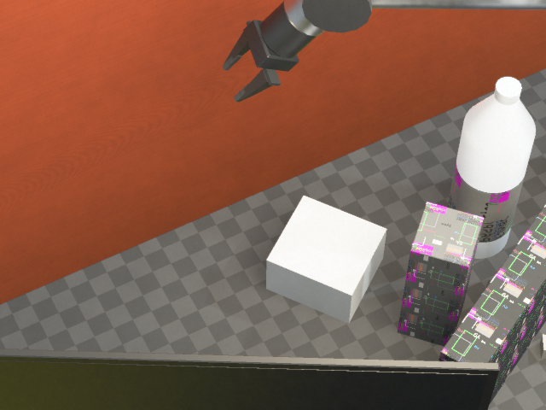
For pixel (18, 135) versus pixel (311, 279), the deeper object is pixel (18, 135).
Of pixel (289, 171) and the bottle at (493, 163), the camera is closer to the bottle at (493, 163).
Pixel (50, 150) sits 7.1 ft from the camera.
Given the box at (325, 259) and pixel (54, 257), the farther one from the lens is pixel (54, 257).
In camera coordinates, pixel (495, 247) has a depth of 6.2 ft.
